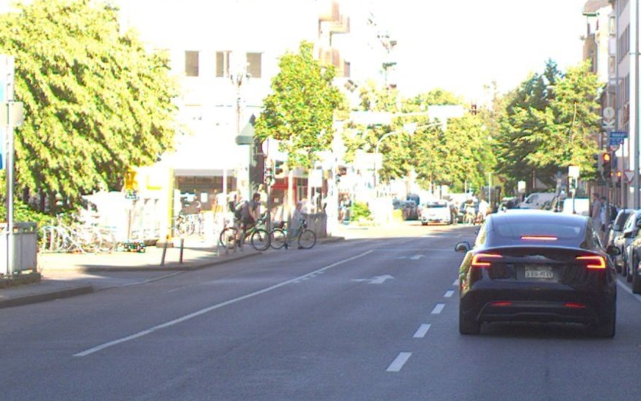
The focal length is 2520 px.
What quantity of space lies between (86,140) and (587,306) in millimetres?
39770

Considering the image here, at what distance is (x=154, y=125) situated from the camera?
7170cm

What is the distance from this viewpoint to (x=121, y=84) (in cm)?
6920

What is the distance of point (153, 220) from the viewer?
71345mm

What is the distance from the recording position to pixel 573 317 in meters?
31.0

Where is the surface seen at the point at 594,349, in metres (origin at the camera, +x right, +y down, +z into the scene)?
(2.77, 1.50, 25.38)

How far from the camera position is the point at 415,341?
85.4 feet

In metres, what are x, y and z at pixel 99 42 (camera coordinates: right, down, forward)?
(-5.93, -4.21, 68.00)

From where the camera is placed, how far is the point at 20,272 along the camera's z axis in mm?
41718

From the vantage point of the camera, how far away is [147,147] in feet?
242

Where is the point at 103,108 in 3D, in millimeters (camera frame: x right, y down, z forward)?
(-5882, -2483, 68914)

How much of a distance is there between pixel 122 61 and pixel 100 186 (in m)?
3.72

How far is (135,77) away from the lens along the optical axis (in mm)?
69492

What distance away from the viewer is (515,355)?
24.2 meters
